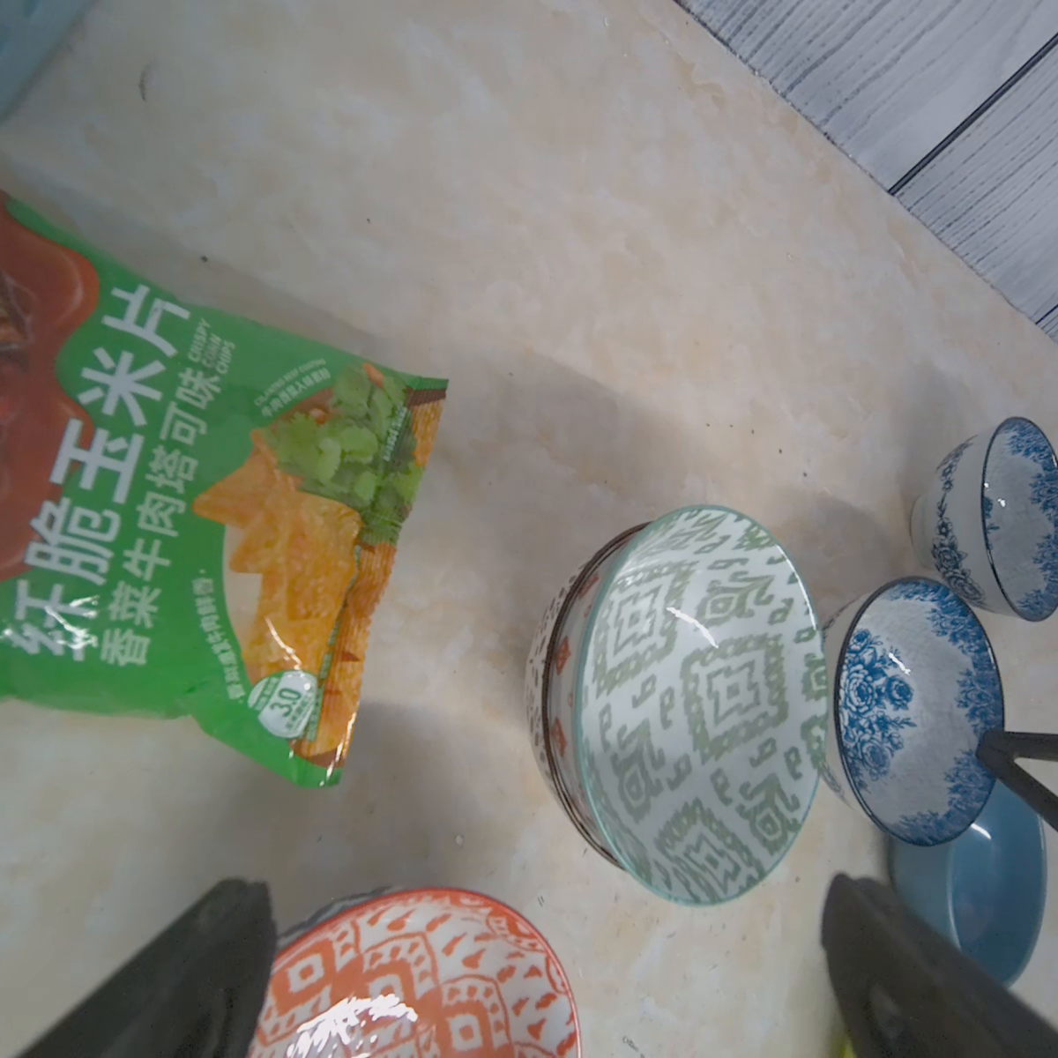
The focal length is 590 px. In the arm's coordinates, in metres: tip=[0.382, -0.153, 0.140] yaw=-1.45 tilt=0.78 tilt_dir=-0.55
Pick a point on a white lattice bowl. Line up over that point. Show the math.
White lattice bowl: at (703, 706)
Spot straight below the gripper: (351, 767)
Gap right in the picture ≈ 0.138 m
Gap up in the picture ≈ 0.010 m
Picture right, in the arm's axes = (cos(yaw), sin(yaw)) = (cos(-1.45), sin(-1.45)) = (0.121, -0.993)
Picture up, in the arm's axes = (-sin(yaw), cos(yaw)) = (0.993, 0.121)
Move = gap right × picture right + gap up × picture up = 0.138 × (0.121, -0.993) + 0.010 × (0.993, 0.121) = (0.027, -0.136) m
Goal = tip + move = (0.382, -0.153) + (0.027, -0.136) = (0.409, -0.289) m
Distance to move = √(0.027² + (-0.136)²) = 0.139 m
Lined up before the move (within 0.02 m)? 0.139 ≥ 0.02, so no
